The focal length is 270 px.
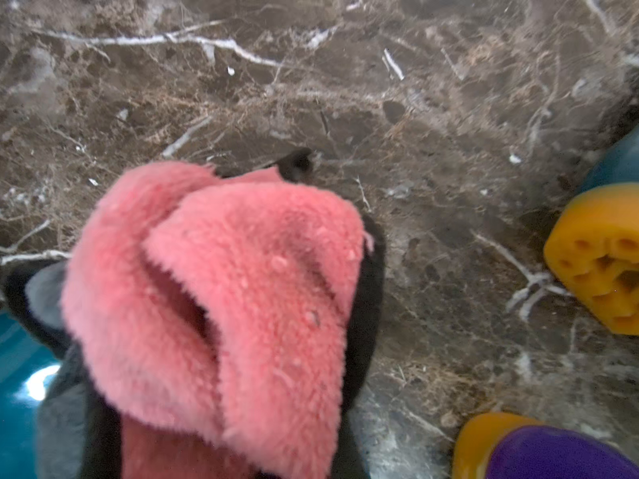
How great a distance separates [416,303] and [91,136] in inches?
9.76

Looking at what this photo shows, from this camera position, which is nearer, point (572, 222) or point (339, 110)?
point (572, 222)

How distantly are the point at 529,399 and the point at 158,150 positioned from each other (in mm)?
276

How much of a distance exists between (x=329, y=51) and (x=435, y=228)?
0.469 feet

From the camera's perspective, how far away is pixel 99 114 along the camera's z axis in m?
0.19

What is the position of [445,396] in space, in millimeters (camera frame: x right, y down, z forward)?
(73, 85, 158)

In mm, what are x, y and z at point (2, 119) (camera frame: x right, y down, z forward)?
(-234, -82, 188)

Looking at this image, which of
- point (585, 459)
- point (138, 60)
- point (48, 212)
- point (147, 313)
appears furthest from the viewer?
point (138, 60)

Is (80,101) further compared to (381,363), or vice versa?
(80,101)

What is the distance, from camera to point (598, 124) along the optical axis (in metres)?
0.19

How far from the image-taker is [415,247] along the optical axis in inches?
6.81

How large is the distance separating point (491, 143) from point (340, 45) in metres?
0.13

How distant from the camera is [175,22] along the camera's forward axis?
20.3 cm

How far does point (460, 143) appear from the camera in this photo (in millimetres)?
186

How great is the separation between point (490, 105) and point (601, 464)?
0.19 metres

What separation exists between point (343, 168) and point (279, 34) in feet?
0.37

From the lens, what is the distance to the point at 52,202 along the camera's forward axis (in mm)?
177

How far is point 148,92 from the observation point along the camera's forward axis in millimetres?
192

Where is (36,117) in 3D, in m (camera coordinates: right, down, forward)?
(-0.208, -0.084, 0.188)

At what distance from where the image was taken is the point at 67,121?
18.8 cm

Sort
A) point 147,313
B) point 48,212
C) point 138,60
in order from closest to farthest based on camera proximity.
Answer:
point 147,313 < point 48,212 < point 138,60

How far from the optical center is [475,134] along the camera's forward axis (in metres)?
0.19

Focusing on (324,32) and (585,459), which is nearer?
(585,459)
